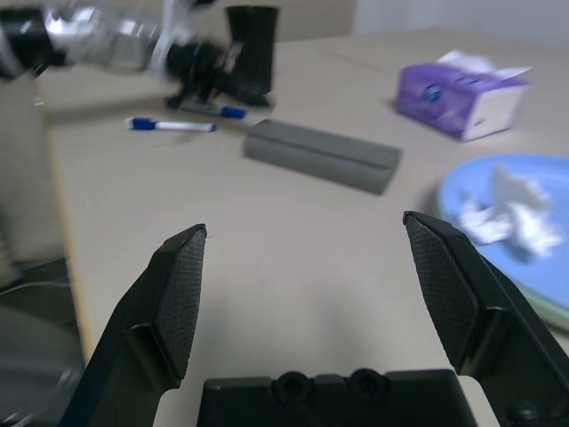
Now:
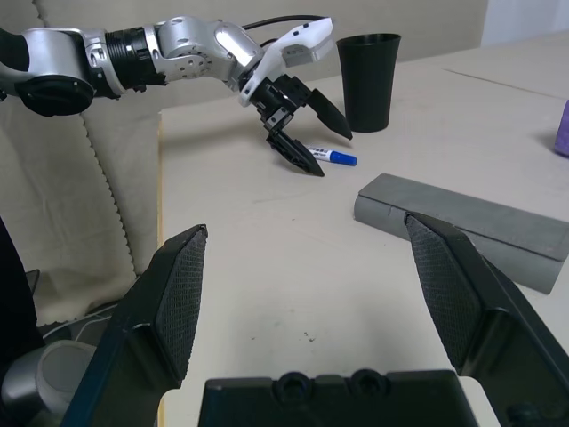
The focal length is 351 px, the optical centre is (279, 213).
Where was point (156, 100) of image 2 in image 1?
hidden
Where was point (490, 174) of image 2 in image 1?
[350, 125]
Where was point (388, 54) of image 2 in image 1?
[269, 23]
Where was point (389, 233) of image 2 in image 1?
[273, 164]
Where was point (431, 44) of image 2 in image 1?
[312, 30]
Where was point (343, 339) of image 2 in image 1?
[237, 231]
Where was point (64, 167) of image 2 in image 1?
out of view
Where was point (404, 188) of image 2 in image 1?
[284, 128]
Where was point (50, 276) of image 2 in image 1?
out of view
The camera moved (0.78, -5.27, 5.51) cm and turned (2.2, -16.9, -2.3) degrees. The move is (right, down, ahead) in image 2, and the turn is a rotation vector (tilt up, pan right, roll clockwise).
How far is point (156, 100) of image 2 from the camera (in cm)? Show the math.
Same point in image 1: hidden, so can't triangulate
Depth ~ 108.3 cm
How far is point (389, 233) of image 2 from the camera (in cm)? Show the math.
Same point in image 1: (273, 164)
Lens distortion: small
Without the rotation = (273, 164) rotated by (-2.2, 16.9, 2.3) degrees = (381, 178)
Disparity in y = 178 - 233 = -55 px
Pixels from centre = 178 - 213 = -35 px
Depth = (focal length * move down - pixels from centre * move ahead) / disparity = (351 * (-5.27) - (-35) * 5.51) / (-55) = (-1849.77 - (-192.85)) / (-55) = -1656.92 / (-55) = 30.1 cm
